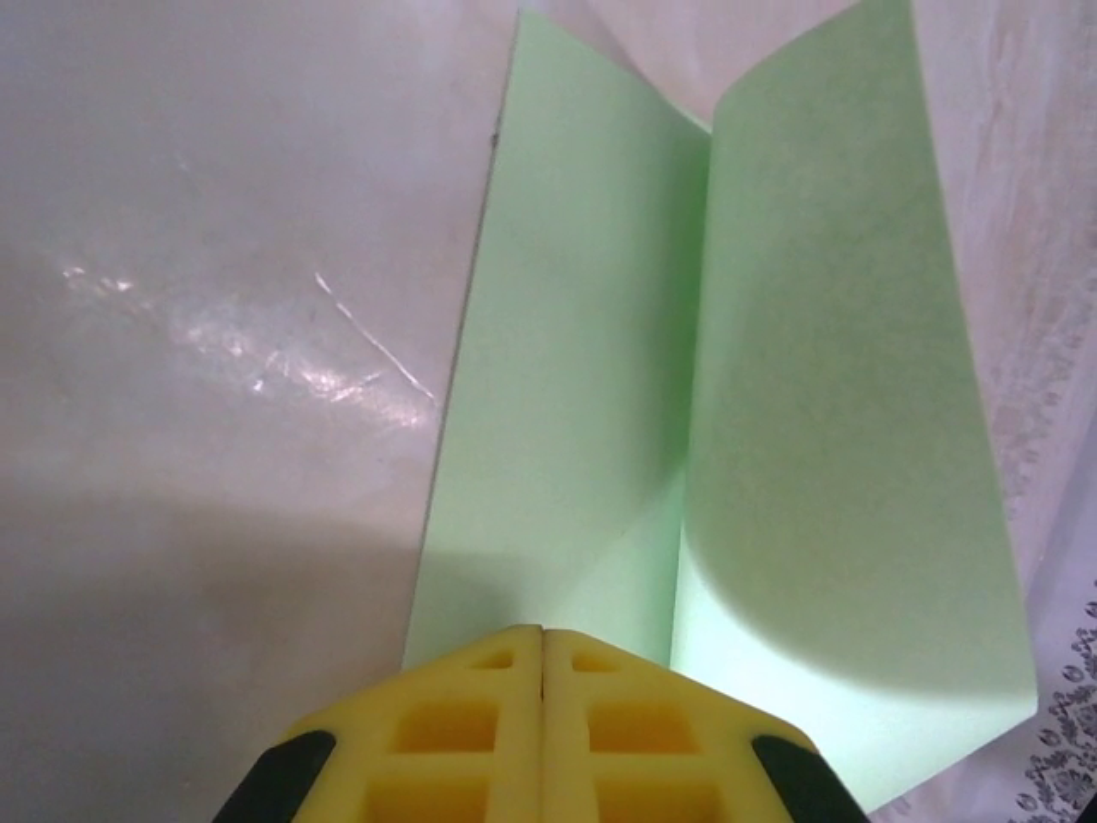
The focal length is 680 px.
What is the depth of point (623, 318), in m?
0.097
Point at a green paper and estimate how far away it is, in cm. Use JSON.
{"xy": [828, 582], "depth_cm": 8.1}
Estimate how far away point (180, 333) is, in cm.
5.7
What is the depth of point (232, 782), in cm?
7.1
